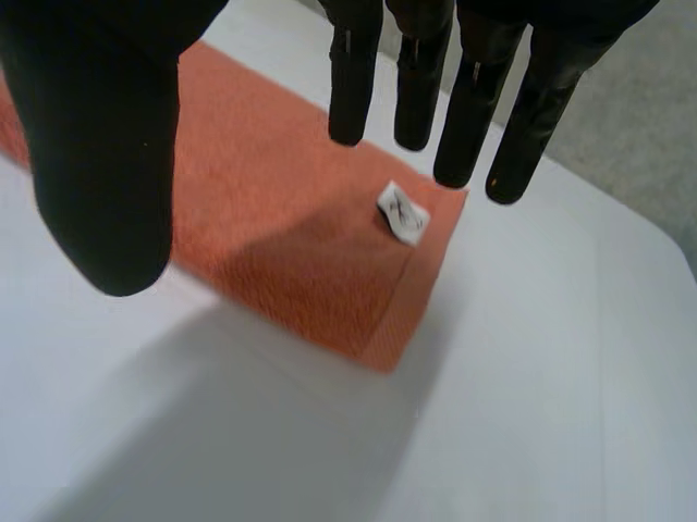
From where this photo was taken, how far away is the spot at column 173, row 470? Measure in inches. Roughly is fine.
5 in

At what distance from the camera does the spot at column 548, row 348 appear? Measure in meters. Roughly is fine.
0.25 m

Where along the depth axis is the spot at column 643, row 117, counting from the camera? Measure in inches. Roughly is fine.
20 in

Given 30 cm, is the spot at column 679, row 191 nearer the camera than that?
no

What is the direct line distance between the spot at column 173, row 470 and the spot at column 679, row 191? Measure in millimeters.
641 mm

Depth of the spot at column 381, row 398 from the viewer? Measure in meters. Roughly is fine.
0.18 m

